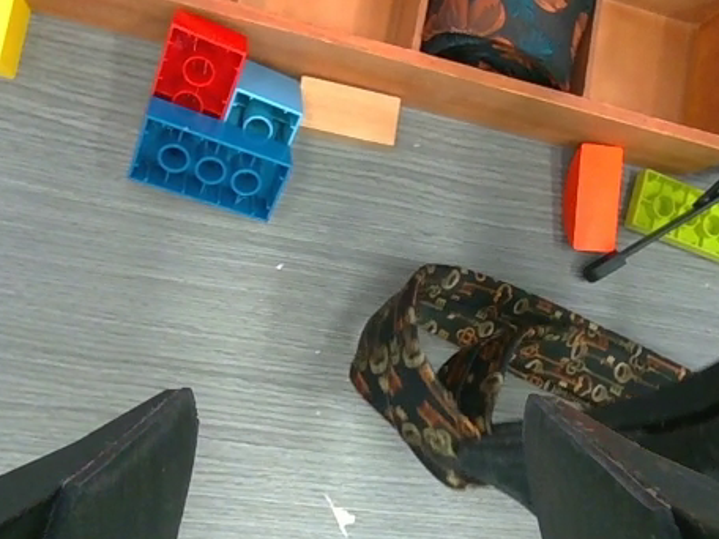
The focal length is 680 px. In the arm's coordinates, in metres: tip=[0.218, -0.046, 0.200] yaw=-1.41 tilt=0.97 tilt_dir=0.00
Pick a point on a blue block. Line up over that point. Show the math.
Blue block: pixel (208, 163)
Going straight down, the gripper lands at: (275, 389)
Error right in the picture: about -0.033 m
Error up in the picture: about 0.100 m
Picture right, in the arm's axes = (cos(yaw), sin(yaw)) = (cos(-1.41), sin(-1.41)) = (0.160, -0.987)
Picture up, in the arm's axes = (-sin(yaw), cos(yaw)) = (0.987, 0.160)
Move = error right * picture right + error up * picture up = -0.033 * (0.160, -0.987) + 0.100 * (0.987, 0.160) = (0.093, 0.049) m
Goal = tip + move = (0.218, -0.046) + (0.093, 0.049) = (0.311, 0.003) m
Distance to move = sqrt(0.093^2 + 0.049^2) = 0.105 m
Already lined up (within 0.02 m)? 0.105 >= 0.02, so no
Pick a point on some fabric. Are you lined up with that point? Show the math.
Fabric: pixel (514, 333)
Going straight down, the gripper lands at: (275, 389)
Error right in the picture: about 0.117 m
Error up in the picture: about 0.028 m
Picture right, in the arm's axes = (cos(yaw), sin(yaw)) = (cos(-1.41), sin(-1.41)) = (0.160, -0.987)
Picture up, in the arm's axes = (-sin(yaw), cos(yaw)) = (0.987, 0.160)
Move = error right * picture right + error up * picture up = 0.117 * (0.160, -0.987) + 0.028 * (0.987, 0.160) = (0.046, -0.111) m
Goal = tip + move = (0.218, -0.046) + (0.046, -0.111) = (0.264, -0.157) m
Distance to move = sqrt(0.046^2 + (-0.111)^2) = 0.120 m
Lined up (within 0.02 m)? 0.120 >= 0.02, so no
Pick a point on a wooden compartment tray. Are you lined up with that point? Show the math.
Wooden compartment tray: pixel (325, 2)
Going straight down, the gripper lands at: (275, 389)
Error right in the picture: about 0.022 m
Error up in the picture: about 0.193 m
Picture right, in the arm's axes = (cos(yaw), sin(yaw)) = (cos(-1.41), sin(-1.41)) = (0.160, -0.987)
Picture up, in the arm's axes = (-sin(yaw), cos(yaw)) = (0.987, 0.160)
Move = error right * picture right + error up * picture up = 0.022 * (0.160, -0.987) + 0.193 * (0.987, 0.160) = (0.194, 0.009) m
Goal = tip + move = (0.218, -0.046) + (0.194, 0.009) = (0.412, -0.037) m
Distance to move = sqrt(0.194^2 + 0.009^2) = 0.194 m
Lined up (within 0.02 m)? 0.194 >= 0.02, so no
